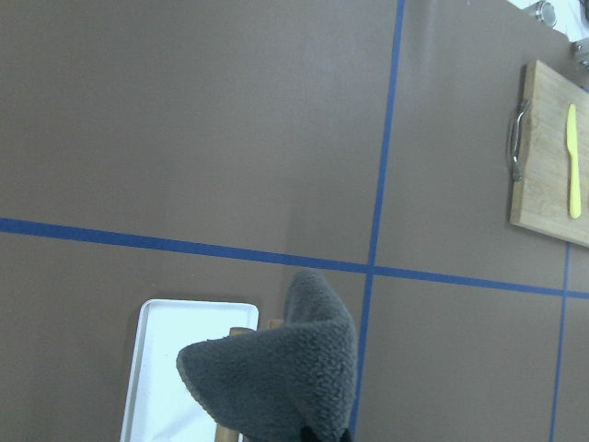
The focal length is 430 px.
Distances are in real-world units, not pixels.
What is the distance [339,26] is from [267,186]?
197mm

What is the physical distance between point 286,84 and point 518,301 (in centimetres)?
45.6

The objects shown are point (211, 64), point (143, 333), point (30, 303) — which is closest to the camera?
point (30, 303)

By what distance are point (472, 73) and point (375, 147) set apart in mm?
202

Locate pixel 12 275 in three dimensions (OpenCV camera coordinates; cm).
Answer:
(-20.9, 3.9, 31.6)

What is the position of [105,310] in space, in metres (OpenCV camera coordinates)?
(-0.154, 0.071, 0.347)

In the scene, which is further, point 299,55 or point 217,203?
point 299,55

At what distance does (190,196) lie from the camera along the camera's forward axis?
1.252 ft

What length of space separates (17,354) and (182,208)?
166mm

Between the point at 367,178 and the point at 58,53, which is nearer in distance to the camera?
the point at 58,53

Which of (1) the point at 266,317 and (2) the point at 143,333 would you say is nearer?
(2) the point at 143,333

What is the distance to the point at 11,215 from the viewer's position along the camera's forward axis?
0.316 m

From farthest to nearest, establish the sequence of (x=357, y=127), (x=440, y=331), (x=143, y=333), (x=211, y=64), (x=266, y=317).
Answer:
(x=440, y=331), (x=357, y=127), (x=266, y=317), (x=211, y=64), (x=143, y=333)

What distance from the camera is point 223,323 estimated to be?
0.394m

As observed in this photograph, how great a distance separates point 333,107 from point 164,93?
0.585ft

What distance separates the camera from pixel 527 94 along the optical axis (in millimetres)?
614

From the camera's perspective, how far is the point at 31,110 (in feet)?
1.058

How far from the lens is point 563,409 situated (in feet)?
2.211

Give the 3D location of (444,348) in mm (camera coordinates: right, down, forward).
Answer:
(188, 158, 541)

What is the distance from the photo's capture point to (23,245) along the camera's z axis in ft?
1.047

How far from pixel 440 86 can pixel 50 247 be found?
468mm

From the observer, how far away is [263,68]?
41.9cm

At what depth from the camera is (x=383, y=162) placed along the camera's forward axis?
493mm
